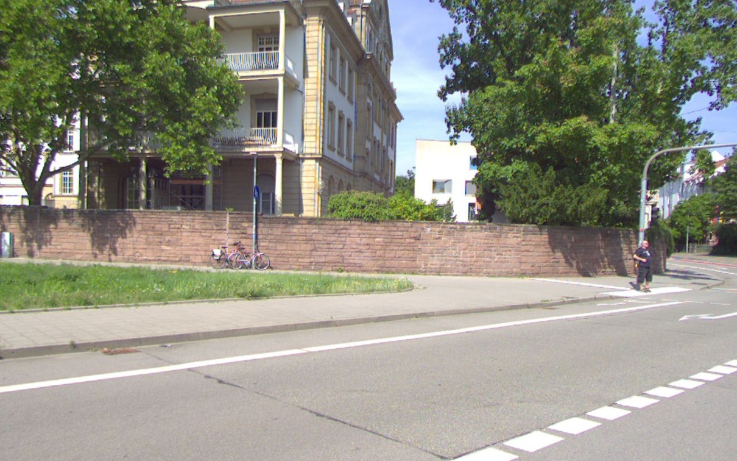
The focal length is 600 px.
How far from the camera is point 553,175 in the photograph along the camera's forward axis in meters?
27.4

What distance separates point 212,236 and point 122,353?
56.9 ft

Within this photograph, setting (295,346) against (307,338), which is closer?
(295,346)

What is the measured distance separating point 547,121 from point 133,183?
24699mm

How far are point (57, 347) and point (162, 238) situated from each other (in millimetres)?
17951

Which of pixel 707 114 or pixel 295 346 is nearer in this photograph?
pixel 295 346

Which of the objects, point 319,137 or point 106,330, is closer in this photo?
point 106,330

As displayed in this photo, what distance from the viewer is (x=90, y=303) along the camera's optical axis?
36.4ft

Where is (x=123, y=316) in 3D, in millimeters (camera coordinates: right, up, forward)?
(-4324, -1462, 10270)

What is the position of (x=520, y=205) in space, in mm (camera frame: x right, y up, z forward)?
(6699, 1078, 27918)

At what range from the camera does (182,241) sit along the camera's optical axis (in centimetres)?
2502

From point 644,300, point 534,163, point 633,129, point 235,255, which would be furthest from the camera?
point 534,163

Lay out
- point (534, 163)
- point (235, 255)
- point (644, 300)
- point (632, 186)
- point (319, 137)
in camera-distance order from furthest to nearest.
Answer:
point (319, 137) → point (632, 186) → point (534, 163) → point (235, 255) → point (644, 300)

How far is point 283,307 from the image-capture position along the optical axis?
12501mm

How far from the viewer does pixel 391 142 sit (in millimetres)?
69994

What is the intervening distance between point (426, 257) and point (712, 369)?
1795 centimetres

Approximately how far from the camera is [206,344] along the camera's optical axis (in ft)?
29.0

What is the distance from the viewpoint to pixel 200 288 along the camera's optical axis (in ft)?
43.2

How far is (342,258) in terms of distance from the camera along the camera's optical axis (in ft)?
82.9

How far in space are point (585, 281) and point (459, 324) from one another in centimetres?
1584

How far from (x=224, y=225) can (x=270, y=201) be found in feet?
43.9

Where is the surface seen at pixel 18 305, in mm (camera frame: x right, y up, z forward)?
(-6238, -1272, 10169)

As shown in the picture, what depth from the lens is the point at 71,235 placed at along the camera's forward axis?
25.8m
